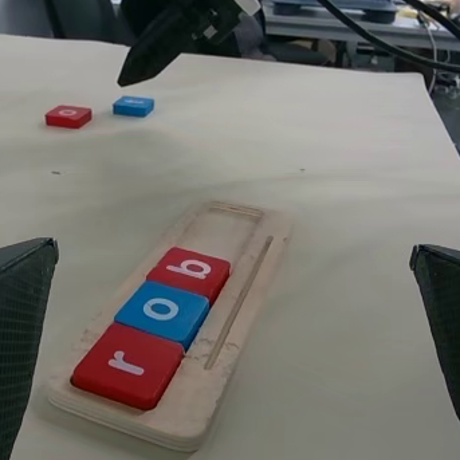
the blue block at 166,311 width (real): 3.6 cm
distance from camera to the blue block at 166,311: 24.3 cm
